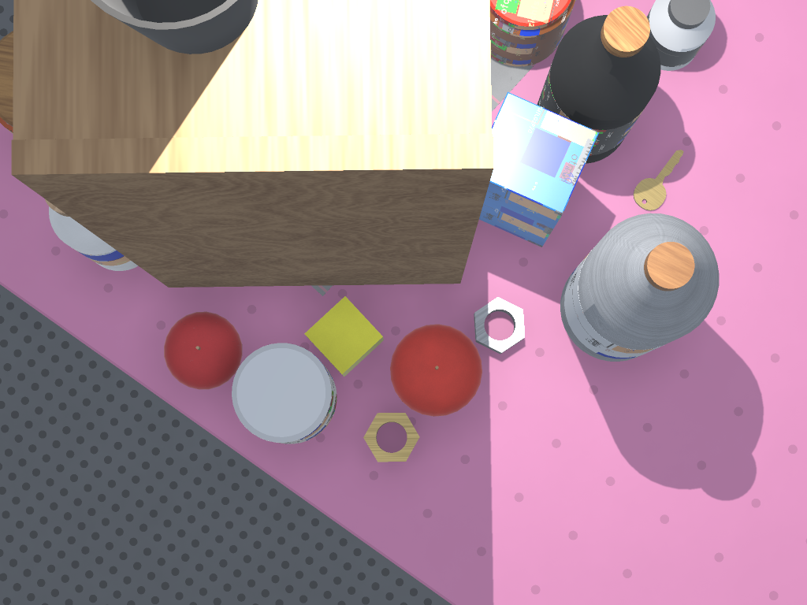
Depth reading at the nut at (378, 424)? Round it. About 1.4 m.
Guess how far the bottle at (604, 76) is from the lens. Round it. About 1.2 m.
Find the depth of the spot at pixel (485, 206). Round it. About 1.4 m.
Give the depth of the key at (655, 186) relative to the camera. Round it. About 1.5 m.
is the spot at pixel (510, 8) nearer to camera compared to the spot at pixel (166, 462)
True or false? True.
Compare the spot at pixel (671, 252) with the spot at pixel (778, 595): which one is closer to the camera? The spot at pixel (671, 252).
